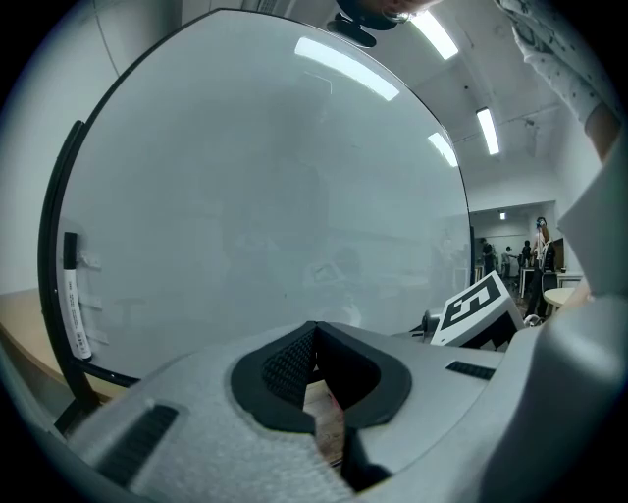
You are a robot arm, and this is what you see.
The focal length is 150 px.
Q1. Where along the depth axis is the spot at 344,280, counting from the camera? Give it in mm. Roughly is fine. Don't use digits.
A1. One hundred eighty-two millimetres

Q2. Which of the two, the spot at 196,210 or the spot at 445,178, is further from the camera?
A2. The spot at 445,178

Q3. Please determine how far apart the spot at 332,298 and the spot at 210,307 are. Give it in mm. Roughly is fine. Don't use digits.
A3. One hundred thirty-one millimetres

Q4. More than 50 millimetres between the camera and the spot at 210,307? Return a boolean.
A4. True

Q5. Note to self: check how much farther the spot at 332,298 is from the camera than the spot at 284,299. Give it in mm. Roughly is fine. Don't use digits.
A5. Twenty-five millimetres

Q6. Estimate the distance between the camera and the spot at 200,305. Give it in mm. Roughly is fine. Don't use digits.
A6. One hundred fourteen millimetres

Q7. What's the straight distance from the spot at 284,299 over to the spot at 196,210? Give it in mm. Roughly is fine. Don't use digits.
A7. One hundred twenty-two millimetres

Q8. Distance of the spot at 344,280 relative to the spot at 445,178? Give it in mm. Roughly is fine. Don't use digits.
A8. Five hundred seventy-six millimetres

